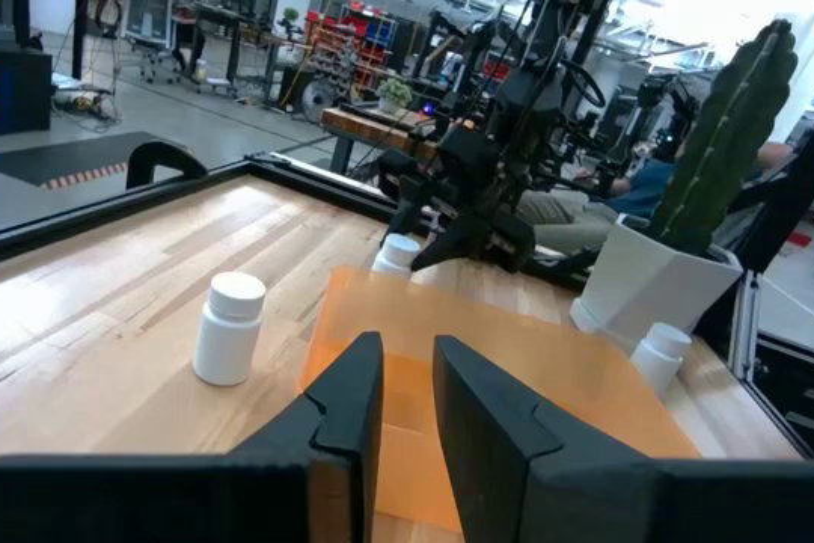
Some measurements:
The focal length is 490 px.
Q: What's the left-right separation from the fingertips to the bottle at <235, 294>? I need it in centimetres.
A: Left: 9.5 centimeters
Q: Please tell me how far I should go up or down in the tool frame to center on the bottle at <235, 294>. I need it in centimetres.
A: Down: 6.1 centimeters
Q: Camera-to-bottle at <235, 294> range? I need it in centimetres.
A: 30.9 centimeters
